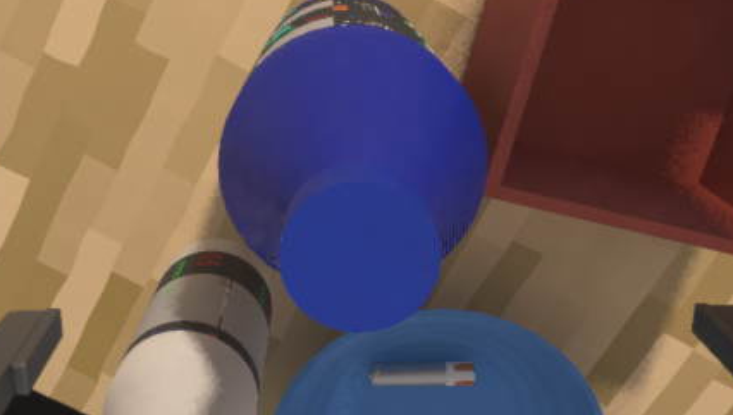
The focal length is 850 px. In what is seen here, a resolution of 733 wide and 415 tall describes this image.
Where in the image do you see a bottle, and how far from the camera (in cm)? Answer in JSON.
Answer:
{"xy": [346, 114], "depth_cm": 18.5}

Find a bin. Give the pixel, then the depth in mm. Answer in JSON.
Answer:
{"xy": [699, 31], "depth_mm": 348}

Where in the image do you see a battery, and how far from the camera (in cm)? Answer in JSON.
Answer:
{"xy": [422, 374], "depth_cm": 37.7}

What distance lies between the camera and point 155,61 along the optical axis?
0.34m

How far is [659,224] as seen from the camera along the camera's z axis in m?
0.28

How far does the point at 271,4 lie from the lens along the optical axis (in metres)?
0.34

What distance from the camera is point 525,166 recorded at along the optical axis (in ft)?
1.03
